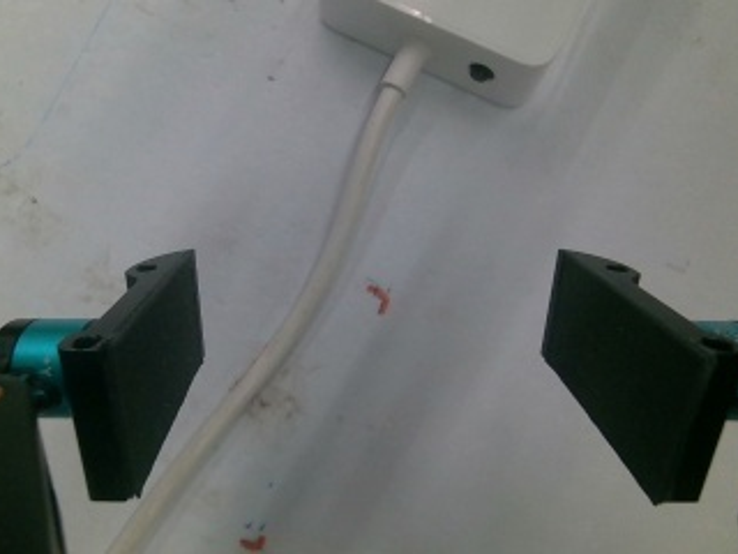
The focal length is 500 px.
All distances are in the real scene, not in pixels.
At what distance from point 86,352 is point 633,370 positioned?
87mm

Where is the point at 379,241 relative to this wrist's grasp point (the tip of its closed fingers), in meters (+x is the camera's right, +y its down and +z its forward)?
(0.003, -0.020, 0.067)

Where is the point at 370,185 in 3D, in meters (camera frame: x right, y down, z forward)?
(0.000, -0.033, 0.183)

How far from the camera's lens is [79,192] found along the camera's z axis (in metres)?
0.185

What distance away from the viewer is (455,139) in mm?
185

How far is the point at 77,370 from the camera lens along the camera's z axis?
0.069 m

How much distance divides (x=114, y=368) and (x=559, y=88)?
0.582ft

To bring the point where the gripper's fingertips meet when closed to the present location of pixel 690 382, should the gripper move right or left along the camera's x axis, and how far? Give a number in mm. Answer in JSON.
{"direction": "right", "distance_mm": 46}

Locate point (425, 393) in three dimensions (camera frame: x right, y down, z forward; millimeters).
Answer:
(19, 40, 175)

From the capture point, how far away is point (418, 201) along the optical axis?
0.599 ft

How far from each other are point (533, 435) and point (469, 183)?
3.53 inches

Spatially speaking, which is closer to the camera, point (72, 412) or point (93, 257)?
point (72, 412)

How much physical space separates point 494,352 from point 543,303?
2.4 centimetres

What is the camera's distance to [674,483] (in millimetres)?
79

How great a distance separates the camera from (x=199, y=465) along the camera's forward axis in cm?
17.3

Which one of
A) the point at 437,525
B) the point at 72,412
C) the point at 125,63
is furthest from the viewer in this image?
the point at 125,63

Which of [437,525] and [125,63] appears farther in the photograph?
[125,63]

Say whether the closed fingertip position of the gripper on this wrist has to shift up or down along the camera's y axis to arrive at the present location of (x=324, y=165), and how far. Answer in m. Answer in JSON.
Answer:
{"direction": "up", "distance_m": 0.049}

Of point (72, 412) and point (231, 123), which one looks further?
point (231, 123)

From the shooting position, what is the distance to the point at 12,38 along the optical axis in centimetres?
19.2

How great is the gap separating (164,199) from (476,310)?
0.122 m

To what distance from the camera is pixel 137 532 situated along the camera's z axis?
0.559 ft

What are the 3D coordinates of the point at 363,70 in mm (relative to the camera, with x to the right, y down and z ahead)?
(-2, -78, 188)

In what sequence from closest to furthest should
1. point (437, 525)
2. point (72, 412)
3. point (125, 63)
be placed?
1. point (72, 412)
2. point (437, 525)
3. point (125, 63)

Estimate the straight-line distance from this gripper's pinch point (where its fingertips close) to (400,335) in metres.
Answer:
0.066

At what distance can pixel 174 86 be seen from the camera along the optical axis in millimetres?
189

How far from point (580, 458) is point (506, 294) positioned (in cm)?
5.9
